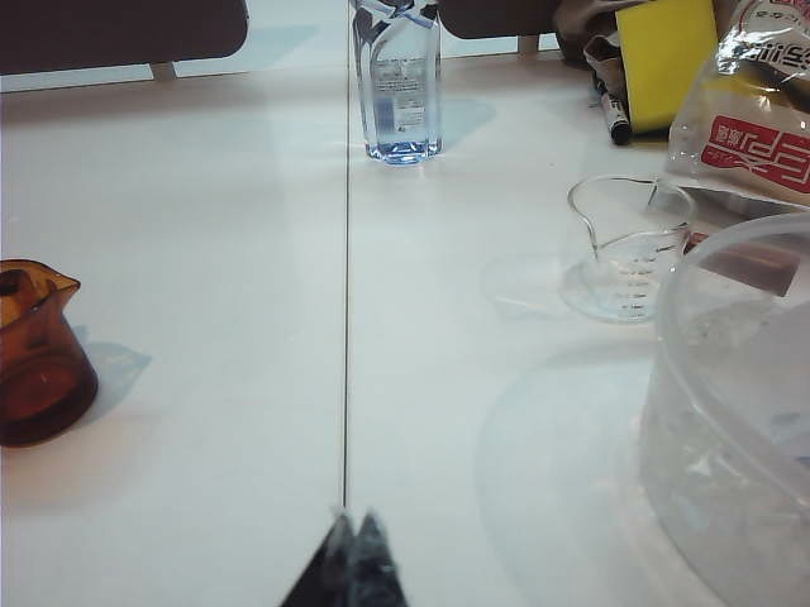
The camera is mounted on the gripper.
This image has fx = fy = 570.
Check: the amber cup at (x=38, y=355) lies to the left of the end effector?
yes

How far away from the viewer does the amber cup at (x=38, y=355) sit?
23.7 cm

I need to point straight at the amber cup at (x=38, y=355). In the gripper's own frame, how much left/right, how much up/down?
left: 14.7 cm; down: 6.1 cm

